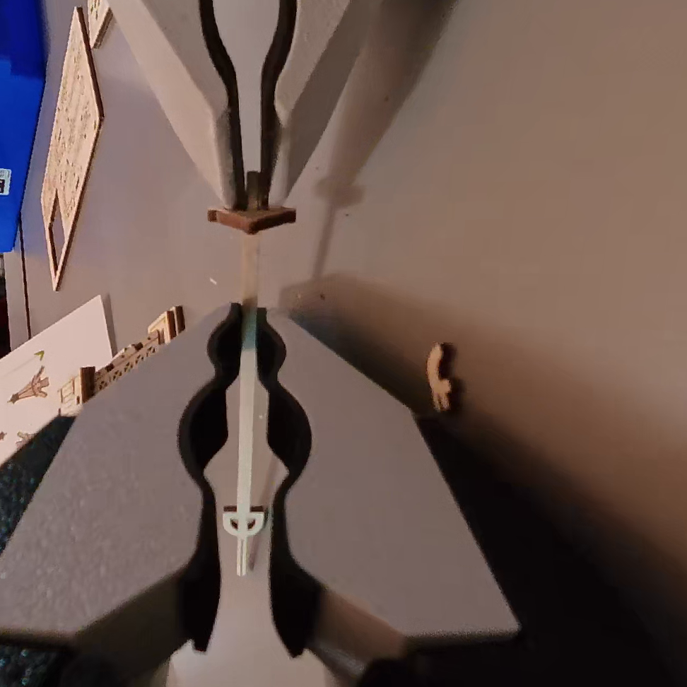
Q: The spot at x=362, y=514 and the spot at x=68, y=327: which is further from the camera?
A: the spot at x=68, y=327
Q: The spot at x=410, y=676 and the spot at x=637, y=560: which is further from the camera?
A: the spot at x=637, y=560
Q: Would you say the spot at x=18, y=589 sits under 3 cm away from the camera? Reply YES or NO.
A: NO
Q: What's the z-distance of the spot at x=360, y=628 from the camera, in cm?
A: 6.6 cm
Q: Need depth of the spot at x=71, y=560 from the camera. [cm]
A: 6.6 cm
Q: I'd like to know the distance between the spot at x=410, y=676 and the spot at x=18, y=589. [cm]
A: 4.6 cm
